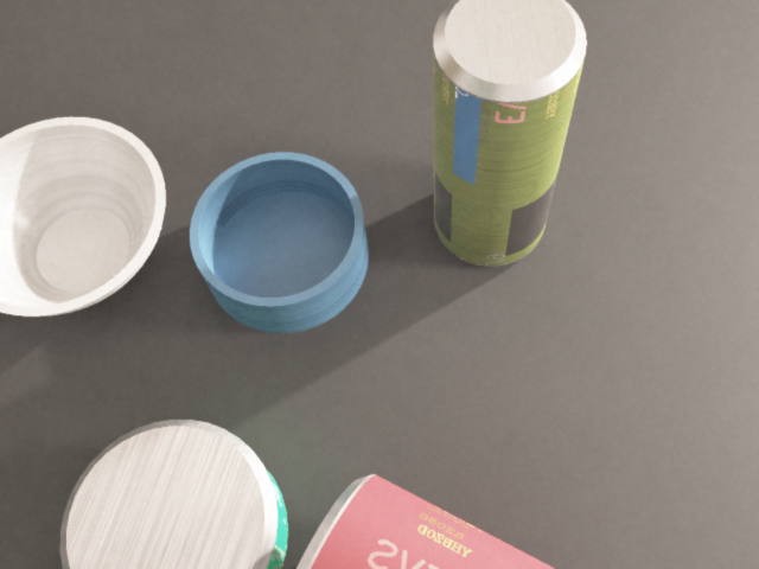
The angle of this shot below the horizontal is 65°.
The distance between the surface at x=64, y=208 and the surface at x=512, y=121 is 23.8 cm.
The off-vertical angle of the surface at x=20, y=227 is 37°.
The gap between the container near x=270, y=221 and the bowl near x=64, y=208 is 1.2 cm.
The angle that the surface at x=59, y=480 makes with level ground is 0°.
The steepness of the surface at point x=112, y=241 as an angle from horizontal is 0°.
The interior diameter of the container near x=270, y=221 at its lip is 7.0 cm.
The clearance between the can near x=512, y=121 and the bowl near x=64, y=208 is 11.9 cm.
